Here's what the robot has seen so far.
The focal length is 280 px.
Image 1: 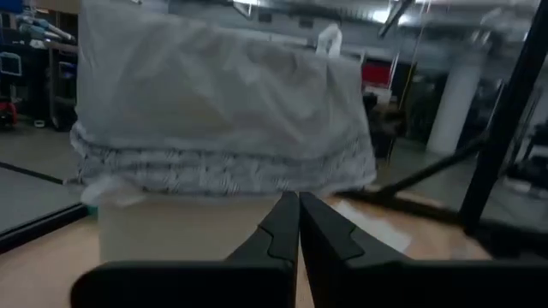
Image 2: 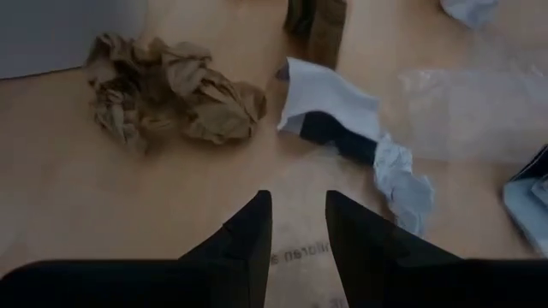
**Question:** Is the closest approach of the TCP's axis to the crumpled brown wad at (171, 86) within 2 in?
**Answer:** no

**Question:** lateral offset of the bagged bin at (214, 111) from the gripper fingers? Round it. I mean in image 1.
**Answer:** left by 2 in

